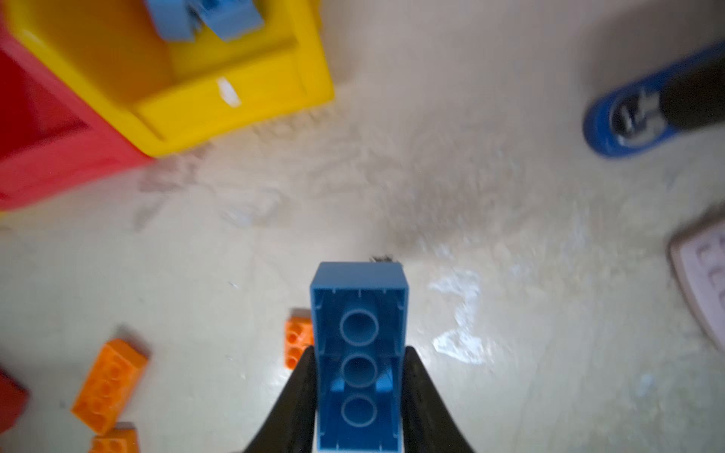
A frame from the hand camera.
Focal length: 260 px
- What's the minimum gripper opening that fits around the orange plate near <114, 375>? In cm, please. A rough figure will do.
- 4 cm
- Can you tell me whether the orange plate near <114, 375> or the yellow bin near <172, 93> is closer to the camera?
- the yellow bin
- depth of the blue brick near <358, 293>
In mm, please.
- 85 mm
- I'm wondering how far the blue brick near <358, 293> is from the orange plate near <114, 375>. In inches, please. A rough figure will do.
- 9 in
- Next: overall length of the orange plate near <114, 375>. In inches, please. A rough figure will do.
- 3 in
